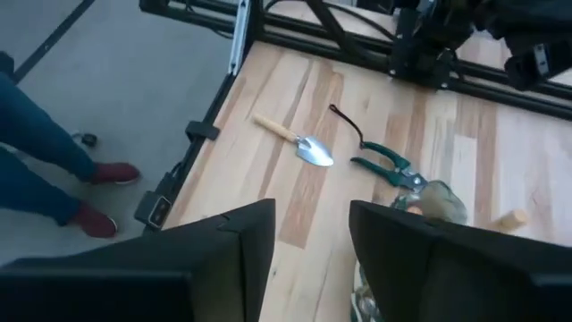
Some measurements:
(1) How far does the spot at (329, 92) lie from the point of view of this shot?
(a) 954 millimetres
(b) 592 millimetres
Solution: (b)
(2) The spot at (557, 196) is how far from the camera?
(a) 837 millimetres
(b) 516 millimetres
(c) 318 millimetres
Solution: (b)
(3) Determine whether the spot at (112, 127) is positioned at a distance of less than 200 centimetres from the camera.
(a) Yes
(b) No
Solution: (a)
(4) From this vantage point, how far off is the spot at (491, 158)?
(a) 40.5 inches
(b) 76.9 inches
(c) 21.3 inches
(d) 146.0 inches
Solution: (c)
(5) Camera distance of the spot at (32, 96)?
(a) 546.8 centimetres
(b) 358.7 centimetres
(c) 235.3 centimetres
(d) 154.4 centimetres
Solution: (d)
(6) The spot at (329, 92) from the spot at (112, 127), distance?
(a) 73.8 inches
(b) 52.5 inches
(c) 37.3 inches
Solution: (b)
